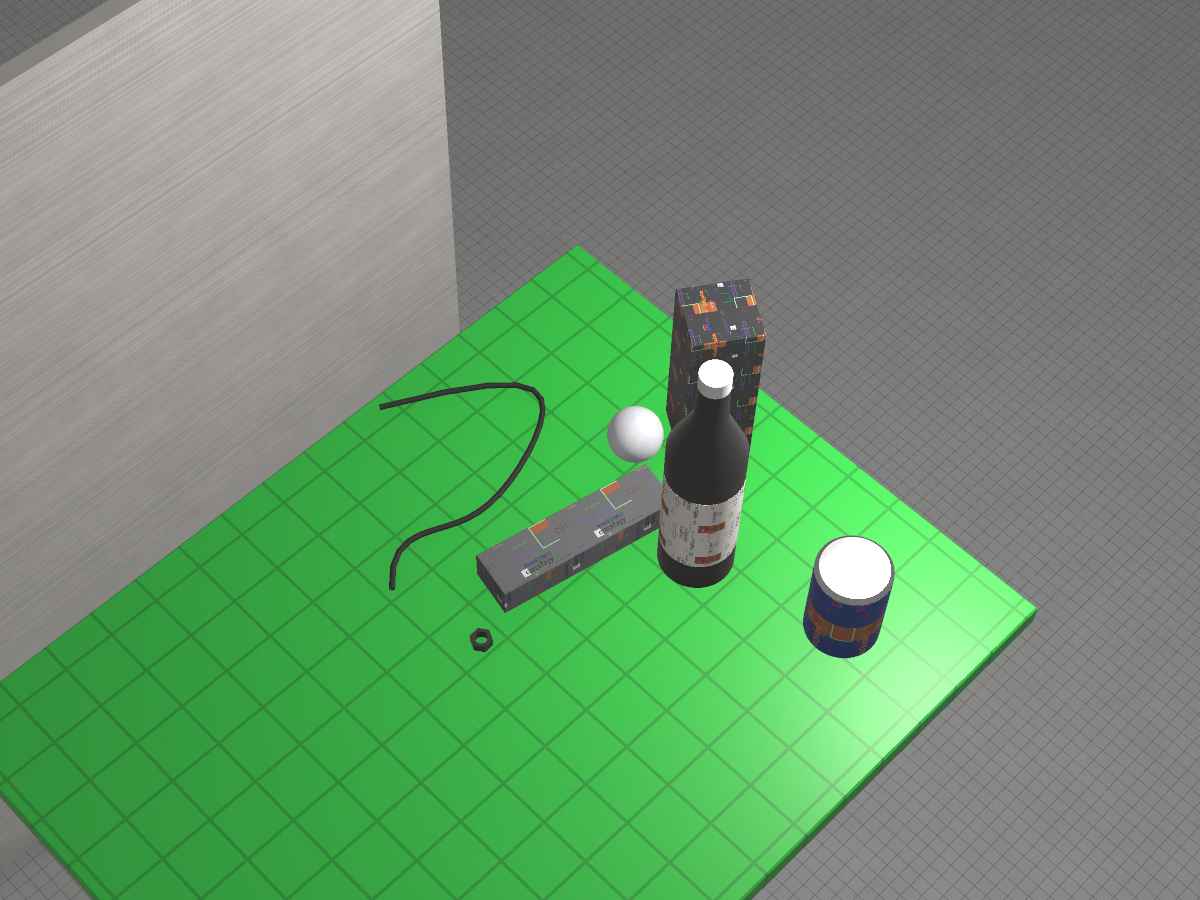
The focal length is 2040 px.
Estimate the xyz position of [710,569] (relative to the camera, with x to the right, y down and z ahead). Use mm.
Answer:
(106, 114, 1954)

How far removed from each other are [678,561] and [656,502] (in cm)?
7.2

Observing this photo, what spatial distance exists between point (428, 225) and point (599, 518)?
573 millimetres

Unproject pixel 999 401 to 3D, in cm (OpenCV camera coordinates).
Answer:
(59.5, -7.2, 304.2)

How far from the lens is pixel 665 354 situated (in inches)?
84.11

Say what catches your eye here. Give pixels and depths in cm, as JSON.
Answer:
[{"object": "ball", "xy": [635, 434], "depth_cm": 201.6}]

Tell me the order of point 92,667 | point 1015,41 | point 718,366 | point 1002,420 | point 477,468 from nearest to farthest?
point 718,366, point 92,667, point 477,468, point 1002,420, point 1015,41

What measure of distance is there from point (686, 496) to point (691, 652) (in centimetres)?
17.4

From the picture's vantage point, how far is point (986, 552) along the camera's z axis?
2.895 meters

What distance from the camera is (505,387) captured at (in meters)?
2.105

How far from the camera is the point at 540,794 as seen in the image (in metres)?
1.856

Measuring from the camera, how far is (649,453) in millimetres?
2029

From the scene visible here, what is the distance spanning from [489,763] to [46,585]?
670 millimetres

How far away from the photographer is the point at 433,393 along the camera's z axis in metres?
2.095

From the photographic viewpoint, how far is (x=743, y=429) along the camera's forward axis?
6.650 feet

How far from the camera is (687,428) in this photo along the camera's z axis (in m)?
1.811

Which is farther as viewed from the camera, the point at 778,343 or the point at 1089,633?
the point at 778,343

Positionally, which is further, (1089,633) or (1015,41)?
(1015,41)
